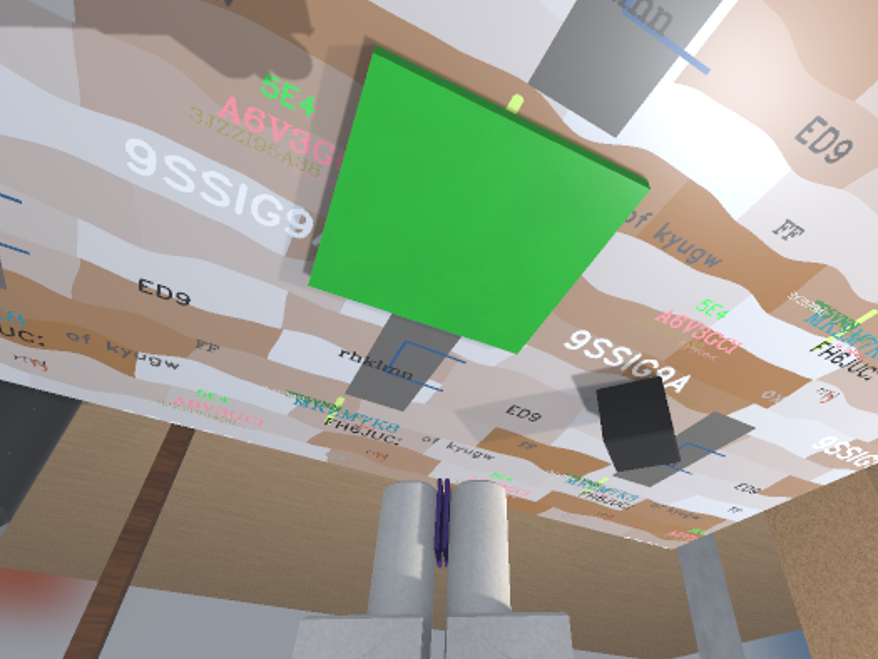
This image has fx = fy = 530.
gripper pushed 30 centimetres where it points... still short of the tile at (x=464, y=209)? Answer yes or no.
no

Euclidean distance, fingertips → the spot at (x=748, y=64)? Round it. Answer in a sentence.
The gap from the gripper tips to the spot at (x=748, y=64) is around 16 centimetres.

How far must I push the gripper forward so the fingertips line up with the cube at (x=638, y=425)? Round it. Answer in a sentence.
Ignoring sideways offset, the cube at (x=638, y=425) is ahead of the fingertips along the gripper's axis by 10 centimetres.

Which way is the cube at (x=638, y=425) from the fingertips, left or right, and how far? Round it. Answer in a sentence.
Centering the tool tip on the cube at (x=638, y=425) calls for a sideways translation of 9 centimetres right.

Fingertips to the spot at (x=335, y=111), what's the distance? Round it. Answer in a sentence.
From the fingertips, the distance to the spot at (x=335, y=111) comes to 14 centimetres.

